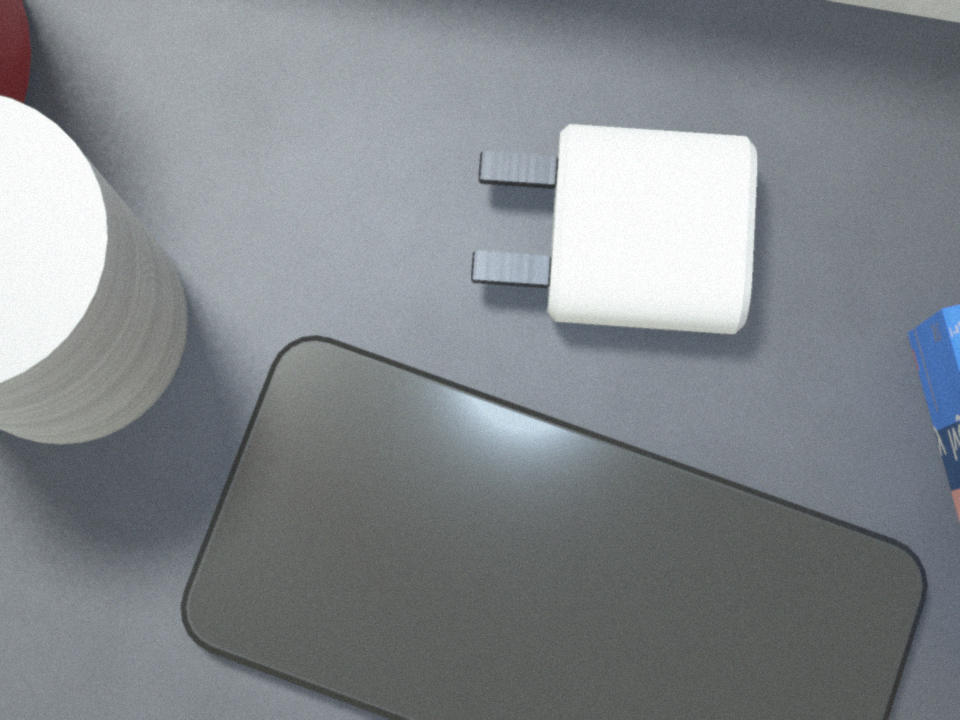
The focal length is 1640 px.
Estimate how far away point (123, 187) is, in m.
0.36
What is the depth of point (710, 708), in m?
0.34
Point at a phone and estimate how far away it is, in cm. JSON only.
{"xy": [528, 565], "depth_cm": 34.2}
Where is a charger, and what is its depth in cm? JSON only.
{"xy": [637, 228], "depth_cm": 34.1}
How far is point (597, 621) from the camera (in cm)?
34.1
